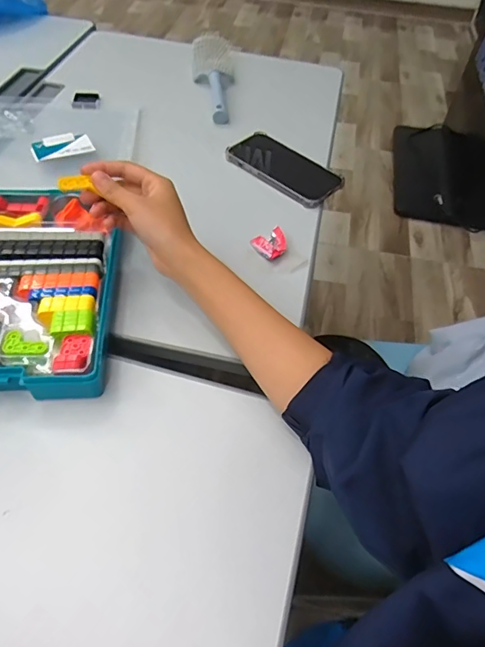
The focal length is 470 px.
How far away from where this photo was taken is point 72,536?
0.37 m

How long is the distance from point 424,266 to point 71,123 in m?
1.17

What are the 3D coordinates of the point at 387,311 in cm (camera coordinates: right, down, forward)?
(41.3, -3.3, 132.9)

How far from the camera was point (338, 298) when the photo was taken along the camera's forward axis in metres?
1.36

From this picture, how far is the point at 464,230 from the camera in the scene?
1536 millimetres

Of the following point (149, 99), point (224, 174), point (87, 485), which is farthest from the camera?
point (149, 99)

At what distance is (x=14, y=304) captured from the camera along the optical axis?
17.32 inches

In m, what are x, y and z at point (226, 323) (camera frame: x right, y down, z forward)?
(-0.015, 0.000, 0.430)

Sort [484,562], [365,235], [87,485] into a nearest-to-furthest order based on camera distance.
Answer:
[484,562]
[87,485]
[365,235]

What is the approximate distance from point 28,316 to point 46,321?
19mm

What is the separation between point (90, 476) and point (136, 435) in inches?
1.99

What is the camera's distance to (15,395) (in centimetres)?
42.1

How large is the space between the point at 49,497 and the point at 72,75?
0.69 metres

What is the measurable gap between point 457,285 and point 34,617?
4.449ft

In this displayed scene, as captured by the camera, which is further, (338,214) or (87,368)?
(338,214)

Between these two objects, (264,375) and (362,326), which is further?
(362,326)

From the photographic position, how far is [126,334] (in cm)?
48.1

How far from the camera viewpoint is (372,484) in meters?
0.33

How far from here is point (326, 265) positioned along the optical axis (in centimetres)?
146.3

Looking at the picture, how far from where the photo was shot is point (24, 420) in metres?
0.41

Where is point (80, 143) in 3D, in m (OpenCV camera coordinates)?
(-0.216, -0.241, 0.627)

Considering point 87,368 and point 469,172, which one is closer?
point 87,368

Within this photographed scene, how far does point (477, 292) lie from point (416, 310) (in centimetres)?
21.5
